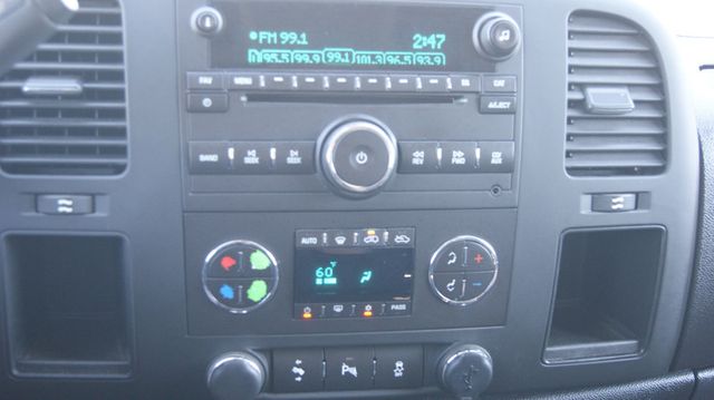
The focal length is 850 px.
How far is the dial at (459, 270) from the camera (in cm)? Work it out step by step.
Edges: (428, 270), (498, 270)
Real size ≈ 4.3 cm
Apparent size = 498 - 428 = 70 px
Depth = focal length * real size / apparent size = 850 * 4.3 / 70 = 52.2 cm
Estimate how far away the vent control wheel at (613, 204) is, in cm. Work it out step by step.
Edges: (590, 203), (637, 202)
Real size ≈ 2.9 cm
Apparent size = sqrt((637 - 590)^2 + (203 - 202)^2) = 47 px
Depth = focal length * real size / apparent size = 850 * 2.9 / 47 = 52.4 cm
